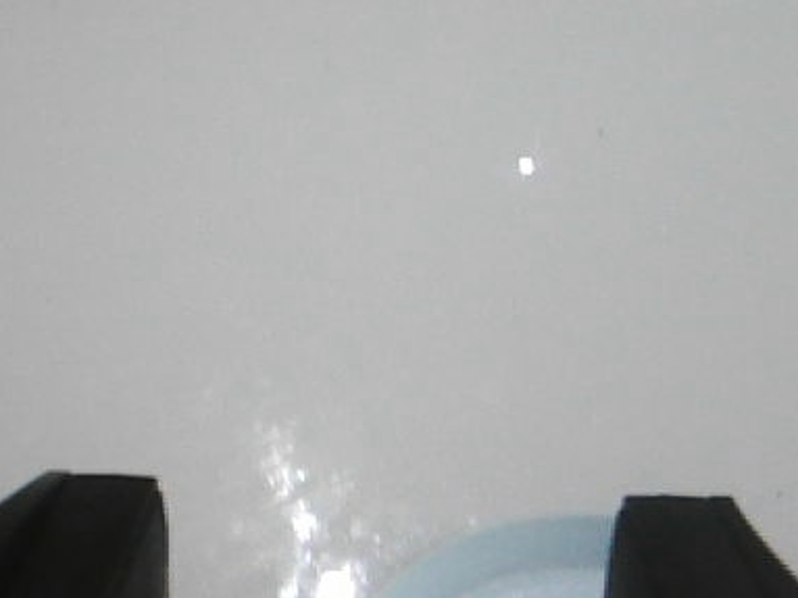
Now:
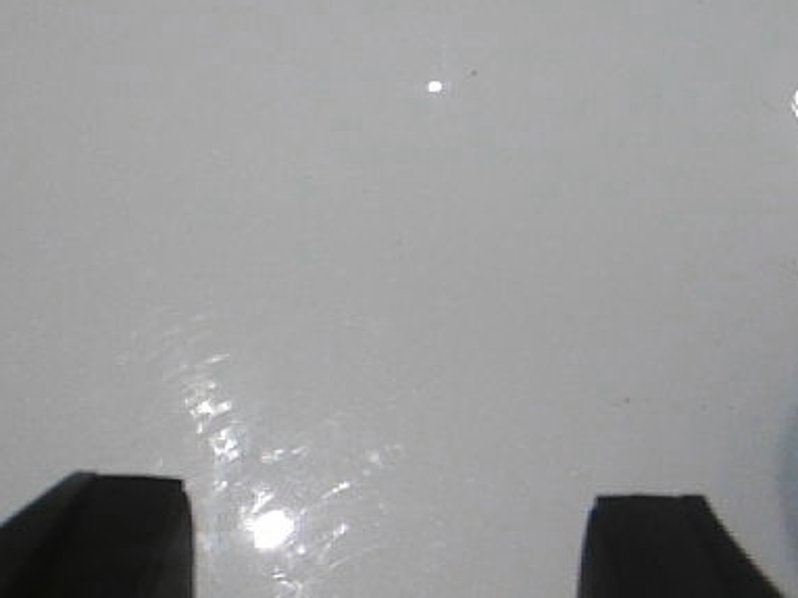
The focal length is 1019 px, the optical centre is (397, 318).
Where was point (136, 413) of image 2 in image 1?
[217, 470]
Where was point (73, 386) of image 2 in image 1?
[153, 437]
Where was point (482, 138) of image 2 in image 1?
[599, 198]
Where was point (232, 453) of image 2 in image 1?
[318, 519]
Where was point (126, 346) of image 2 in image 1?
[210, 398]
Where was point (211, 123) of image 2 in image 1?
[313, 174]
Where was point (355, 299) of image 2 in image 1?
[458, 359]
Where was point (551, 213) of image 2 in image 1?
[676, 278]
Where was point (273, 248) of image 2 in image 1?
[372, 303]
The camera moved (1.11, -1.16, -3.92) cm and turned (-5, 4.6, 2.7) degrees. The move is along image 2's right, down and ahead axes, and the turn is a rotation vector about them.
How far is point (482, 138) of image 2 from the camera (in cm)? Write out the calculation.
In image 1: (599, 198)
Lens distortion: small
Corrected for the turn = (599, 198) rotated by (5, -4.6, -2.7) degrees = (509, 101)
Shift in y = 101 - 138 = -37 px
Pixels from centre = 101 - 318 = -217 px
Depth = (focal length · move down - pixels from centre · move ahead) / shift = (1019 · (-1.16) - (-217) · (-3.92)) / (-37) = (-1182.04 - 850.64) / (-37) = -2032.68 / (-37) = 54.9 cm
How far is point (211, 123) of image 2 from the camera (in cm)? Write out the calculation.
In image 1: (313, 174)
Lens distortion: small
Corrected for the turn = (313, 174) rotated by (5, -4.6, -2.7) degrees = (219, 86)
Shift in y = 86 - 123 = -37 px
Pixels from centre = 86 - 318 = -232 px
Depth = (focal length · move down - pixels from centre · move ahead) / shift = (1019 · (-1.16) - (-232) · (-3.92)) / (-37) = (-1182.04 - 909.44) / (-37) = -2091.48 / (-37) = 56.5 cm
